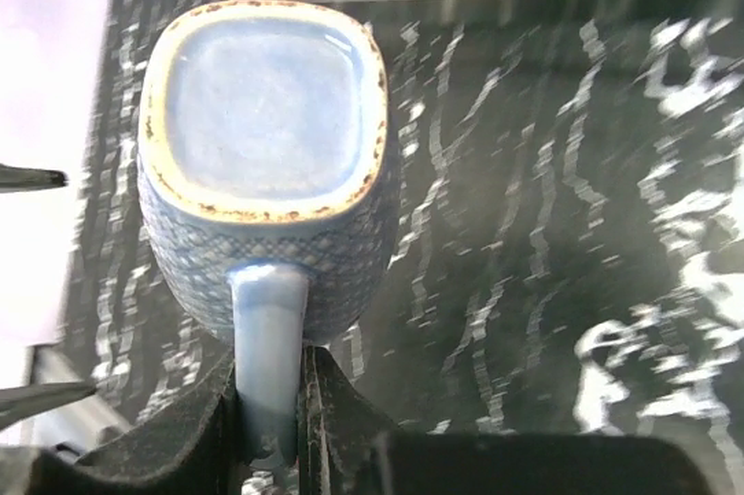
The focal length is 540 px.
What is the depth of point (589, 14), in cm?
25.1
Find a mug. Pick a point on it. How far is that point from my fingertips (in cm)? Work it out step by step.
Where the fingertips would meet: at (276, 356), depth ≈ 14.9 cm
Mug: at (269, 157), depth ≈ 9.0 cm
Forward = object depth - fingertip depth = 9.0 - 14.9 = -5.9 cm
Right of the fingertips ≈ 0.2 cm
Down from the fingertips ≈ -4.0 cm
Distance = sqrt(forward^2 + right^2 + down^2) = sqrt((-5.9)^2 + 0.2^2 + (-4.0)^2) = 7.1 cm
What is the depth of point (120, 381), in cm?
54.4
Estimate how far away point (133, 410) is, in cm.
52.2
